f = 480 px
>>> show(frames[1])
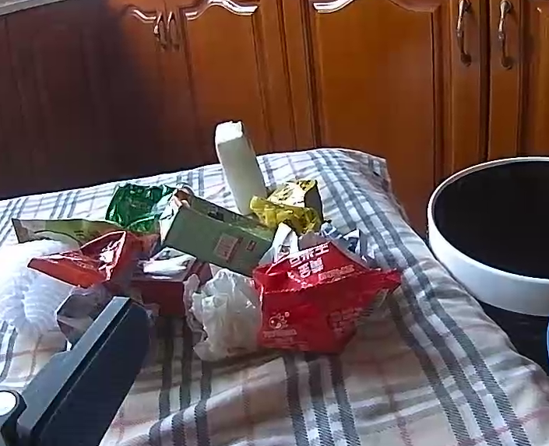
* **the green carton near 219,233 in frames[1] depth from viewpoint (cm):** 34.3
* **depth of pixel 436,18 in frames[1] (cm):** 71.9
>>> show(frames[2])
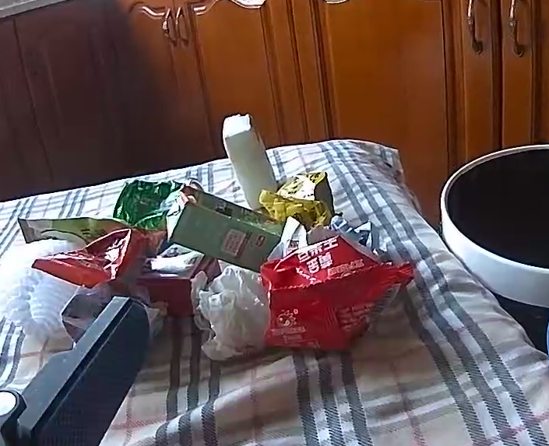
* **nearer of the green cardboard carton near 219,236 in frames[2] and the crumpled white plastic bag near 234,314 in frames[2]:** crumpled white plastic bag
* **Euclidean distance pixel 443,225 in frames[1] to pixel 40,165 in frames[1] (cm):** 150.4
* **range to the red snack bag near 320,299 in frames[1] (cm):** 25.6
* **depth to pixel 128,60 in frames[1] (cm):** 149.4
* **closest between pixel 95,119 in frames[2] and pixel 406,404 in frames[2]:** pixel 406,404 in frames[2]
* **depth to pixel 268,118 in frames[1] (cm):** 112.4
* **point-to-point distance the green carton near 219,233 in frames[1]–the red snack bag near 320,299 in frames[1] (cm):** 11.3
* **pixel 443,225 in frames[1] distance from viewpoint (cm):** 38.9
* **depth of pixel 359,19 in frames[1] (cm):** 83.0
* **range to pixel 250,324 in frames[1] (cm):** 28.1
